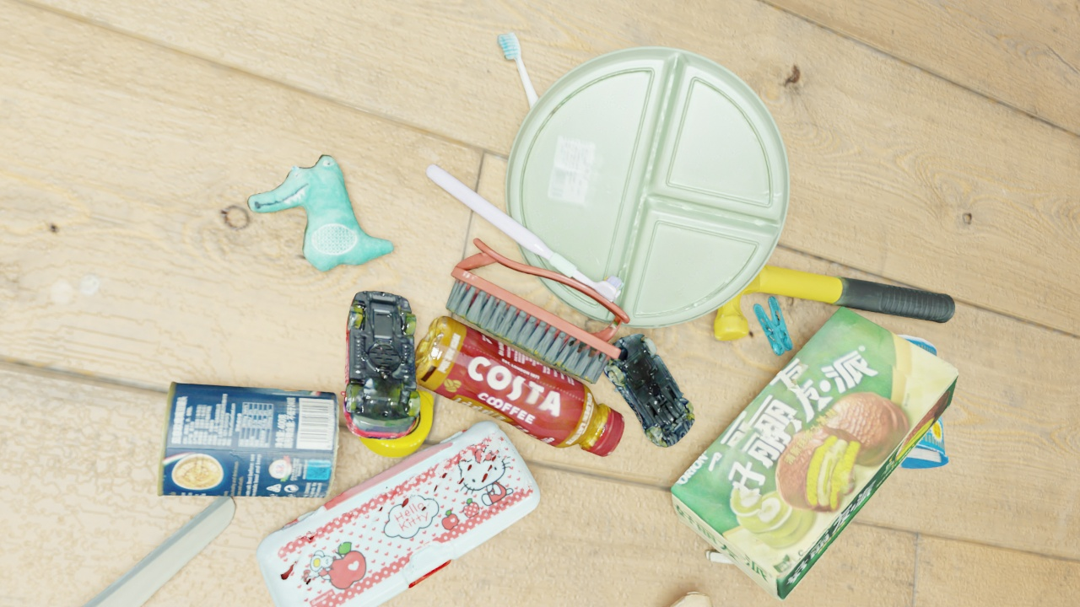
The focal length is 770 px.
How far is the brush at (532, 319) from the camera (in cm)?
61.9
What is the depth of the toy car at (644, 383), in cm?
67.1
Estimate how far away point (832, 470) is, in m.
0.63
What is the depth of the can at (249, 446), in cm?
53.1
